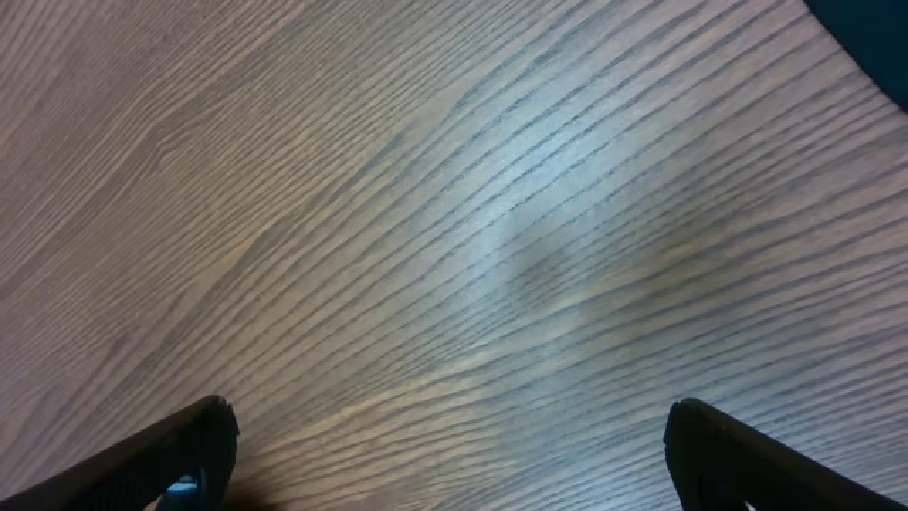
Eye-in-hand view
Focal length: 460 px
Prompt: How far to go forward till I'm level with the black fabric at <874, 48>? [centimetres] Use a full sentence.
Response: Along where the gripper points, the separation between its tips and the black fabric at <874, 48> is 12.7 cm.

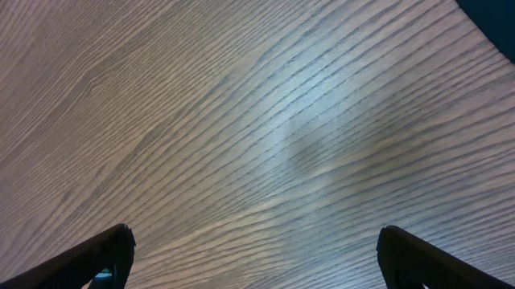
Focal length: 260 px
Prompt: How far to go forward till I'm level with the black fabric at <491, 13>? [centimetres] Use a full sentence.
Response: Along where the gripper points, the separation between its tips and the black fabric at <491, 13> is 13.1 cm.

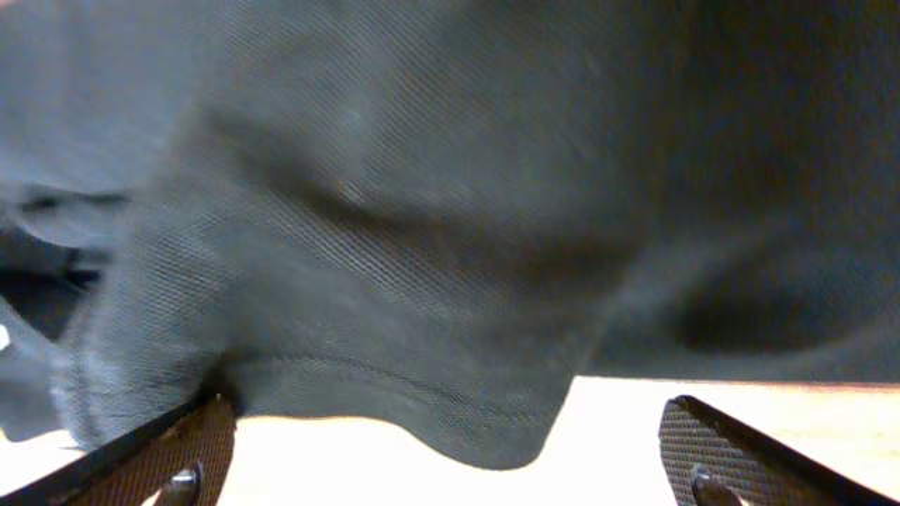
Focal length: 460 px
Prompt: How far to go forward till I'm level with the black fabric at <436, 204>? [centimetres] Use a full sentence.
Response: Along where the gripper points, the separation between its tips and the black fabric at <436, 204> is 1.0 cm.

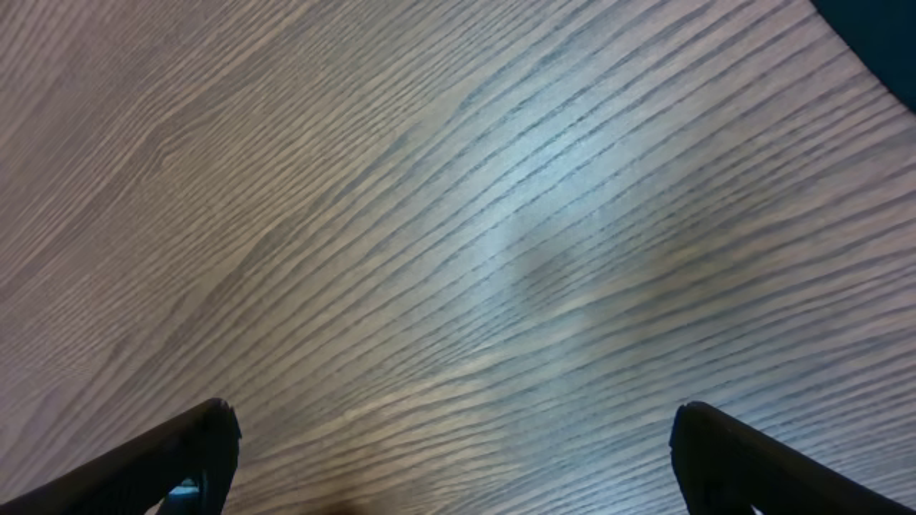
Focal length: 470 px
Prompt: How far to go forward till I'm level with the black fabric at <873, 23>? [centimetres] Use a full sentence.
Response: Along where the gripper points, the separation between its tips and the black fabric at <873, 23> is 13.1 cm.

